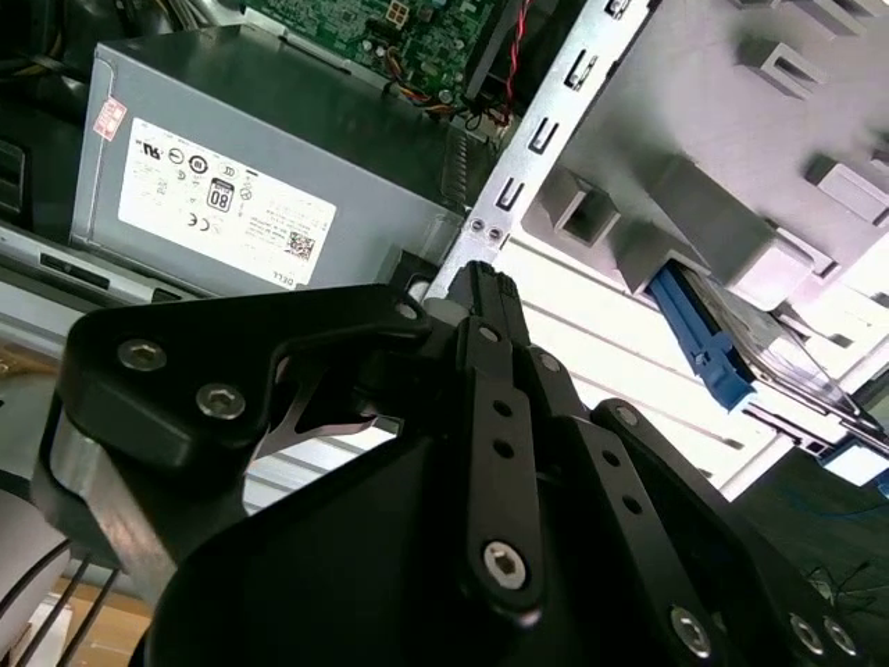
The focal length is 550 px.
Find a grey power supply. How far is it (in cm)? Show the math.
Location: (245, 167)
Endpoints: (85, 140), (466, 192)
Size in pixels = √((466 - 85)² + (192 - 140)²) = 385 px
Real size ≈ 14.4 cm
Distance from the camera = focal length × real size / size in pixels = 550 × 14.4 / 385 = 20.6 cm
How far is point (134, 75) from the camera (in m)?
0.19
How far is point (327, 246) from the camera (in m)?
0.22
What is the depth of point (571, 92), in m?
0.17
